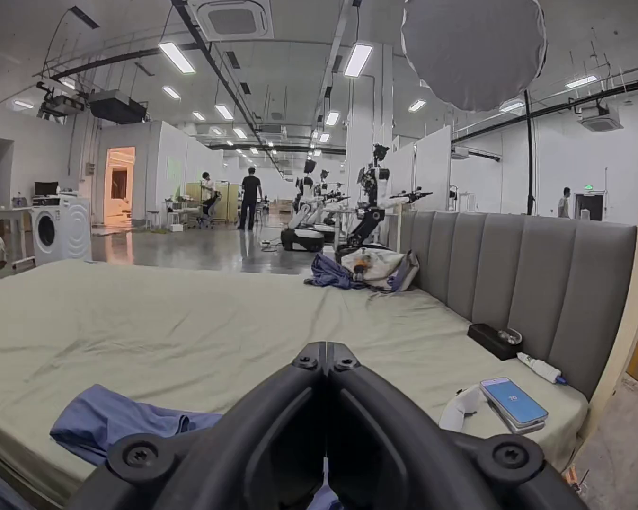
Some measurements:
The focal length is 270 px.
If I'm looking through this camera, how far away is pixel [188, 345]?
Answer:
around 0.58 m
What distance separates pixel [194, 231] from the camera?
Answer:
around 6.10 m
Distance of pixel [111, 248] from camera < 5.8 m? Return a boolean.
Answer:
true
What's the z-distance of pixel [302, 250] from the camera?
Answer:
around 4.49 m
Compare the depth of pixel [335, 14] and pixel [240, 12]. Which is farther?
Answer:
pixel [335, 14]
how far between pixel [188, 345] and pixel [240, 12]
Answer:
around 3.74 m
